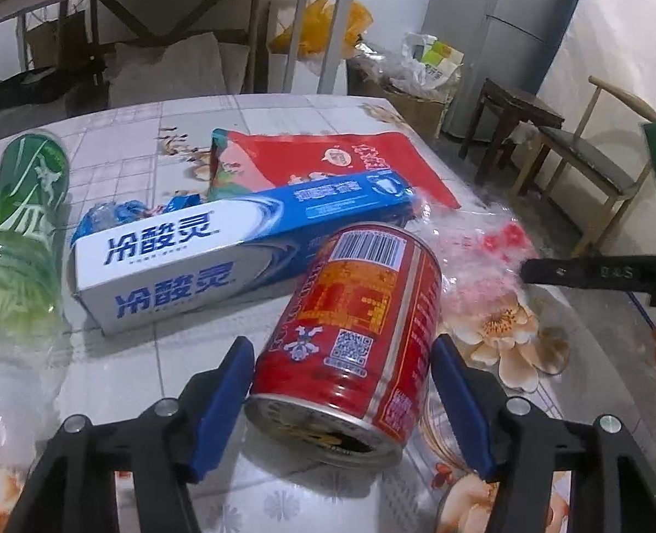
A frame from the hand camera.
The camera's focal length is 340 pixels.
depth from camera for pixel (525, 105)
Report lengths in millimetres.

~1077 millimetres

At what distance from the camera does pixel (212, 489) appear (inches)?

~4.4 inches

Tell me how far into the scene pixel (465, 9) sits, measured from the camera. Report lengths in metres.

~1.290 metres

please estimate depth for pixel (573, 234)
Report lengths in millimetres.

~1261 millimetres

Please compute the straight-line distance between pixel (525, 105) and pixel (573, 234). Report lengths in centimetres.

~64.4 centimetres

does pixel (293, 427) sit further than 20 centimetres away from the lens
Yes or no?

No

